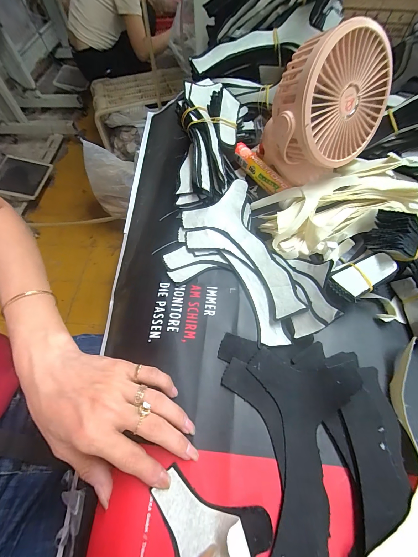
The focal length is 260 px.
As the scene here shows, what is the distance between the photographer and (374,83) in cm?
27.3

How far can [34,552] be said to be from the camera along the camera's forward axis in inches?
11.19

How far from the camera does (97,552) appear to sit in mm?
192

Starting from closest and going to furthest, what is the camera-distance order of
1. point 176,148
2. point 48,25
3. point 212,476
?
point 212,476 < point 176,148 < point 48,25

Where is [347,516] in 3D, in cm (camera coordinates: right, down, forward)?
(10.9, 18.7, 20.0)

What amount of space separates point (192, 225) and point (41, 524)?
396 mm

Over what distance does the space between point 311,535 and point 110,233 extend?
1.228 m

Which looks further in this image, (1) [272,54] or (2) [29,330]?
(1) [272,54]

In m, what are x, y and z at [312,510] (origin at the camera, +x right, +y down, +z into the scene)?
(0.080, 0.180, 0.198)

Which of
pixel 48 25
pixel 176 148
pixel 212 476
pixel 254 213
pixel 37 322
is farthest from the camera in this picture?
pixel 48 25

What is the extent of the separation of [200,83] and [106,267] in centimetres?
91.4

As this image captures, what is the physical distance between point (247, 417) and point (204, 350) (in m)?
0.072

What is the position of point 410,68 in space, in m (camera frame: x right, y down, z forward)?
(0.329, -0.342, 0.416)

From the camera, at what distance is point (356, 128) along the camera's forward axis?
28.8 centimetres

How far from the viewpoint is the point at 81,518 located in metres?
0.231

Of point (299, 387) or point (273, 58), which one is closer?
point (299, 387)

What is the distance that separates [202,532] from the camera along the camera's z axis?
196mm

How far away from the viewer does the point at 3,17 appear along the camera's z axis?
1533 mm

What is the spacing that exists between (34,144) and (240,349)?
5.821ft

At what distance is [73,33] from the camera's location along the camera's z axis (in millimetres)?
1106

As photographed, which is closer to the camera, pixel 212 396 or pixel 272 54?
pixel 212 396

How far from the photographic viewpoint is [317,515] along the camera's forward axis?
0.647 ft

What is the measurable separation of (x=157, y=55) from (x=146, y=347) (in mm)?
1257
